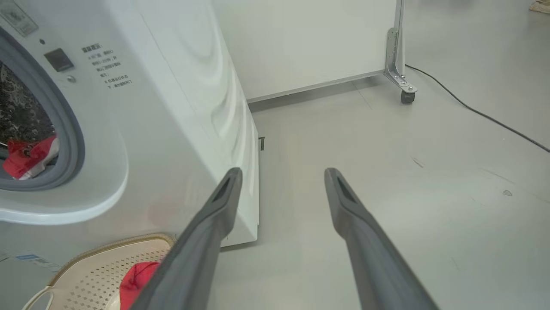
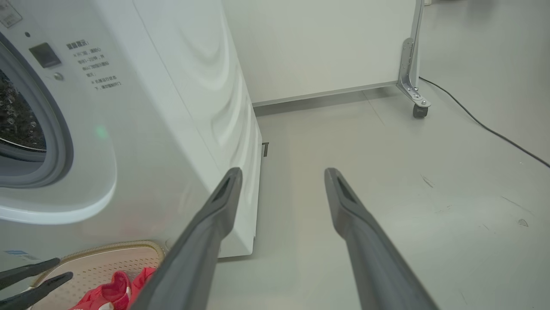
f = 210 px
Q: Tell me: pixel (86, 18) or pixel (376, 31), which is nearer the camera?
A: Pixel (86, 18).
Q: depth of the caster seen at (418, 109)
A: 66.7 centimetres.
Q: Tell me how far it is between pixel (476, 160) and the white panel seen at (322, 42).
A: 54.7 centimetres.
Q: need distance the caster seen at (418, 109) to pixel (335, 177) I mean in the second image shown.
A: 73.5 centimetres.
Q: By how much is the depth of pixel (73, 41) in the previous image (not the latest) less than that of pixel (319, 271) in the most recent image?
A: 22.4 centimetres.
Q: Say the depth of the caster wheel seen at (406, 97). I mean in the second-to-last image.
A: 70.4 centimetres.
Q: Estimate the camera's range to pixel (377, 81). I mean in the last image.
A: 77.6 centimetres.
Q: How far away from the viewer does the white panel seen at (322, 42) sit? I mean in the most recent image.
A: 68.9 centimetres.
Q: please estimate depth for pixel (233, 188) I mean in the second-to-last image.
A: 8.9 centimetres.
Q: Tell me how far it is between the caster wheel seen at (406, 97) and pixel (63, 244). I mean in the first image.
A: 99.2 centimetres.
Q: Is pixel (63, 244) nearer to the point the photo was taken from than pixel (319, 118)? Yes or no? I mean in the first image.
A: Yes.
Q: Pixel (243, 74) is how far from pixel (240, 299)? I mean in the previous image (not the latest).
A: 69.3 centimetres.
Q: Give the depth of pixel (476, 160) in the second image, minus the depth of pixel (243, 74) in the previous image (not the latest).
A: -26.9 centimetres.
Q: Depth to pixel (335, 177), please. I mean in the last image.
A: 9.8 centimetres.
